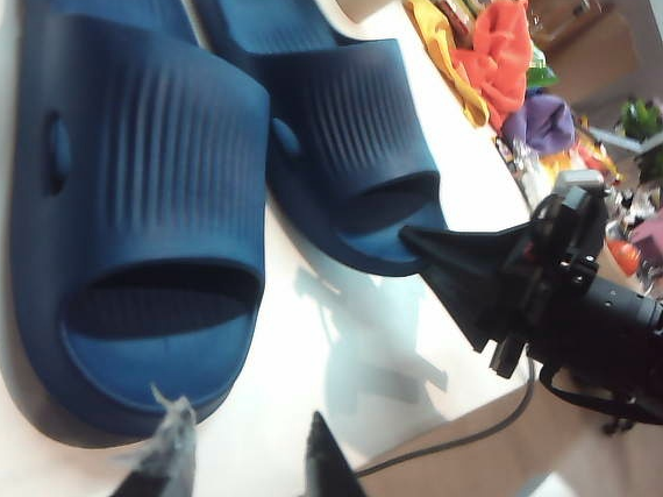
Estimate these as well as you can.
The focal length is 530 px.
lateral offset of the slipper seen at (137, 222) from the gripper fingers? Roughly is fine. 5 centimetres left
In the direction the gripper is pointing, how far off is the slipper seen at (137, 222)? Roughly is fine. about 10 centimetres
